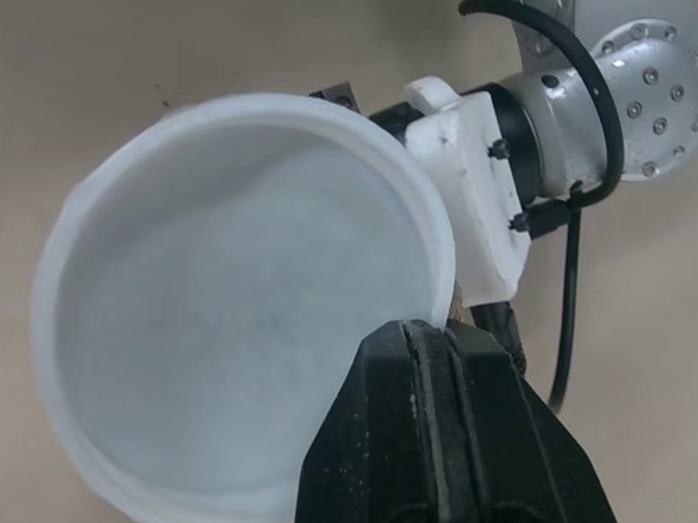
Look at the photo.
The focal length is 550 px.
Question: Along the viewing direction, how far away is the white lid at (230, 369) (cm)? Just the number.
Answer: 11.1

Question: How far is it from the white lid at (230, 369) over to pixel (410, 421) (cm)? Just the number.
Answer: 5.6

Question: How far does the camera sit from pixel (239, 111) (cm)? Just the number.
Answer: 8.8

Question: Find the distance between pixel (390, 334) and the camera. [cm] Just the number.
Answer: 8.0

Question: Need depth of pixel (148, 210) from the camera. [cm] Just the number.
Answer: 9.7

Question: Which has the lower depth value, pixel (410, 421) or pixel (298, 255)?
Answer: pixel (410, 421)

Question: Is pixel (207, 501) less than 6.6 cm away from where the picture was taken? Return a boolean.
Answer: false

